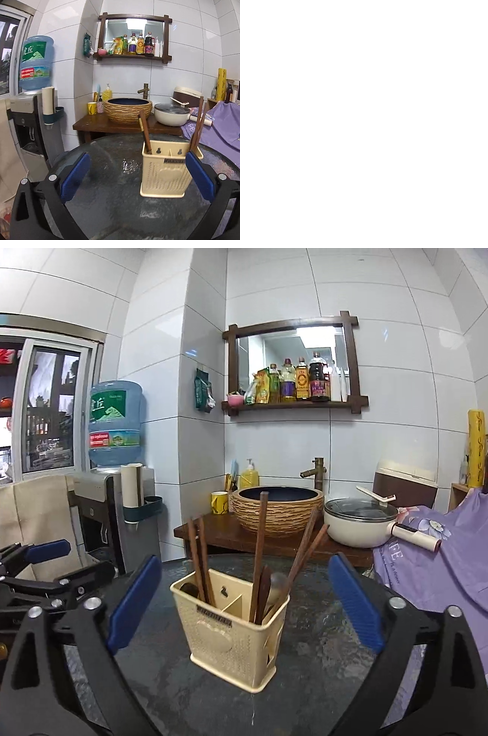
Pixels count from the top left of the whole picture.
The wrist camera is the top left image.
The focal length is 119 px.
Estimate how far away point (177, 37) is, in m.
1.00
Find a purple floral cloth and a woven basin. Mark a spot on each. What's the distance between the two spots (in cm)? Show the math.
Purple floral cloth: at (233, 127), depth ≈ 70.3 cm
Woven basin: at (128, 111), depth ≈ 78.4 cm
Difference in the image plane ≈ 81.7 cm
Depth difference = 78.4 - 70.3 = 8.1 cm
Distance = √(difference in the image plane² + depth difference²) = √(81.7² + 8.1²) = 82.1 cm
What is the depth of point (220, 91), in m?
1.00
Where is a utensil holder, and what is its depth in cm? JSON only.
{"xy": [164, 174], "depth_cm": 25.4}
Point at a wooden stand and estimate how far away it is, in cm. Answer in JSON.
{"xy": [126, 126], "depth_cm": 81.1}
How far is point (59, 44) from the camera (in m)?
0.64
